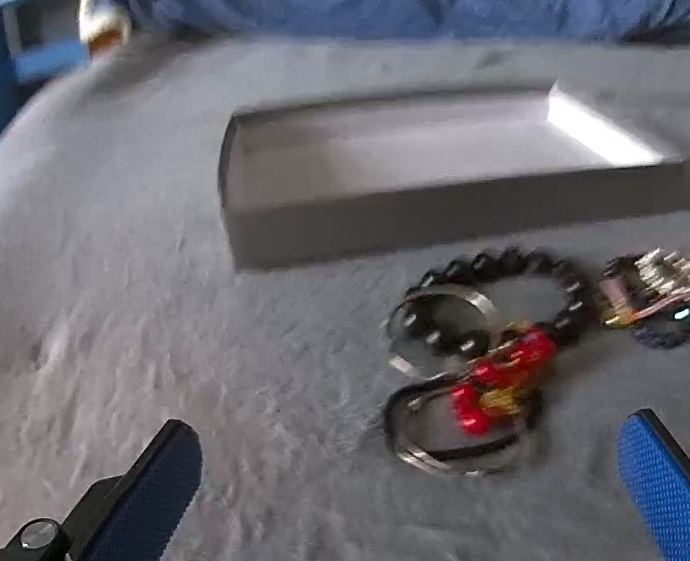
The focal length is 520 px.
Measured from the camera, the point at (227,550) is 14.6 cm away.
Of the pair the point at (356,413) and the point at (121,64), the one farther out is the point at (121,64).
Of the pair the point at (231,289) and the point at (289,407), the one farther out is the point at (231,289).
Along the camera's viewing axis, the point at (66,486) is 16.7 cm out.
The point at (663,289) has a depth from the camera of 22.6 cm.
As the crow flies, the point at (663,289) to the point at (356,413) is 16.4 cm.
